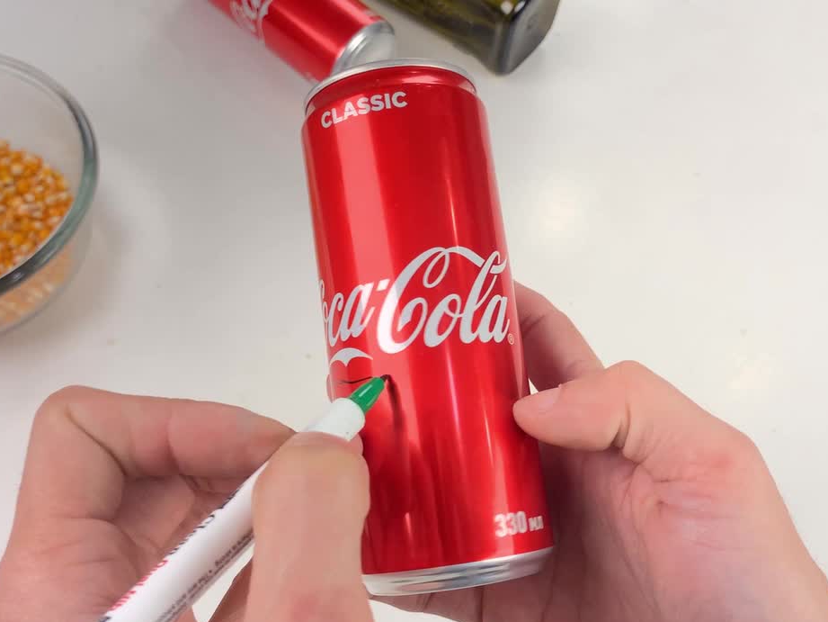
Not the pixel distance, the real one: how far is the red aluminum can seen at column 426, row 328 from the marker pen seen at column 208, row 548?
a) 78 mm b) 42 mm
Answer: a
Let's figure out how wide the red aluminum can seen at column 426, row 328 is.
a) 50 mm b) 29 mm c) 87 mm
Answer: a
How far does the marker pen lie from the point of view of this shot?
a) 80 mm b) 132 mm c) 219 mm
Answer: c
